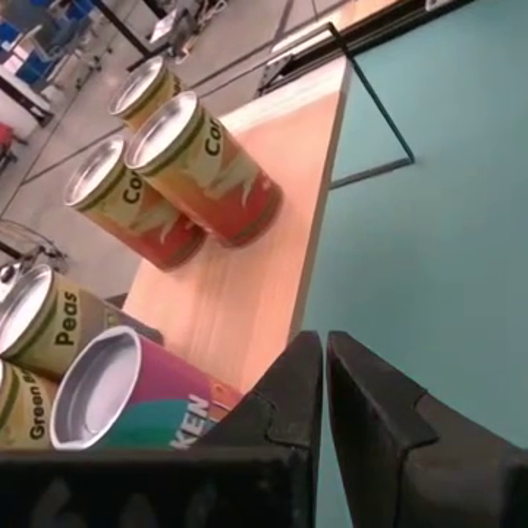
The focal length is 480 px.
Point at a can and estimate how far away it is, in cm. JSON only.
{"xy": [185, 154], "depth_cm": 30.5}
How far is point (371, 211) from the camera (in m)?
0.52
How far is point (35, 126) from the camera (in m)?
5.38
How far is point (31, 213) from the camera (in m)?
4.18
